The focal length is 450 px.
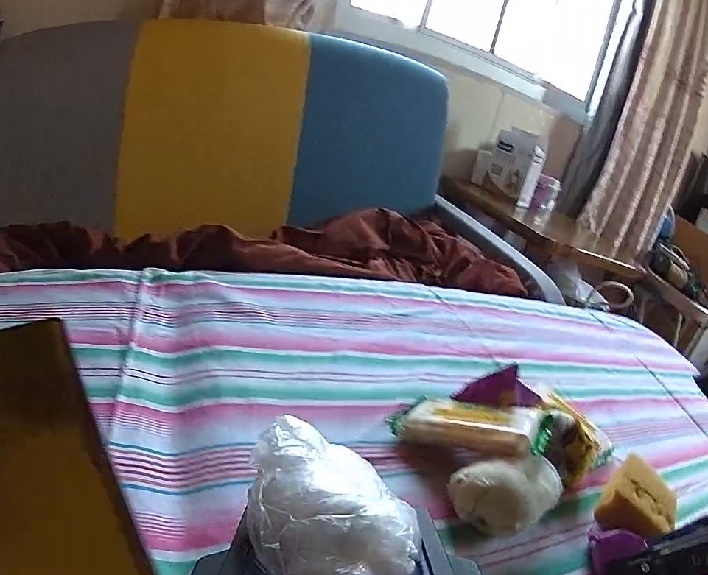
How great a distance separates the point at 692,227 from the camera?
1806 millimetres

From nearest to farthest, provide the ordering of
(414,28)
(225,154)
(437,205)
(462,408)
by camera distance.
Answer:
1. (462,408)
2. (225,154)
3. (437,205)
4. (414,28)

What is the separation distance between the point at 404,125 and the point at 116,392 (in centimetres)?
94.5

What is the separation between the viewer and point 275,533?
3.37 inches

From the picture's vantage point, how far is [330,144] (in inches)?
38.97

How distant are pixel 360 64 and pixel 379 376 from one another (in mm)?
852

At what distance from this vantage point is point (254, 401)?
0.30 metres

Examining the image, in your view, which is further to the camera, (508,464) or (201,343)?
(201,343)

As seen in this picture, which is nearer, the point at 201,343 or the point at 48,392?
the point at 48,392

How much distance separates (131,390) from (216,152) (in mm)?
729

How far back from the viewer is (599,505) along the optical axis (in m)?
0.28

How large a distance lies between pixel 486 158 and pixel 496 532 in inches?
52.97

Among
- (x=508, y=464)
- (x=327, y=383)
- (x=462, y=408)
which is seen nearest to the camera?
(x=508, y=464)

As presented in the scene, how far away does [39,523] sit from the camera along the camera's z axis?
6.77 inches

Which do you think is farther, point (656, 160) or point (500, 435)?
point (656, 160)

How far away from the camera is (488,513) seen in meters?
0.24

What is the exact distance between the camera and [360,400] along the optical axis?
33.9cm

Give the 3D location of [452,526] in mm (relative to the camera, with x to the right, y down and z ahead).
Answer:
(63, 144, 246)

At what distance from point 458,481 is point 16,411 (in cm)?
29.6

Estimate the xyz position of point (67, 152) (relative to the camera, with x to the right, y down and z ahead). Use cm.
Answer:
(-57.5, -32.0, 77.9)

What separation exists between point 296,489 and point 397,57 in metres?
1.13

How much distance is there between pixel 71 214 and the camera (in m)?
0.82

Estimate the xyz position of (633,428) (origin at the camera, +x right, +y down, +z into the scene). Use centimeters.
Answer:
(31.7, 13.7, 42.0)
